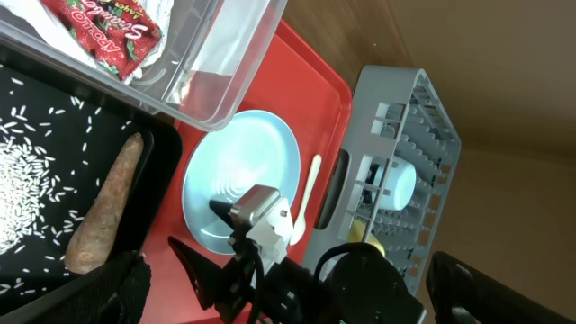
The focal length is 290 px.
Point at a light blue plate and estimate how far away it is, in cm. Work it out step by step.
Pixel: (247, 154)
Edges: (186, 223), (291, 132)
Apparent size = √((291 - 186)² + (223 - 132)²) = 139 px
Physical size ≈ 18.0 cm
Distance from the camera = focal length · physical size / apparent size = 290 · 18.0 / 139 = 37.6 cm
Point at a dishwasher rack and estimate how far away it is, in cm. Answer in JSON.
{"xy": [400, 126], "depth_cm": 47.7}
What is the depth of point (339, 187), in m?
0.52
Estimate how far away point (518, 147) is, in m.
0.84
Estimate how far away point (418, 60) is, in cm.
67.0
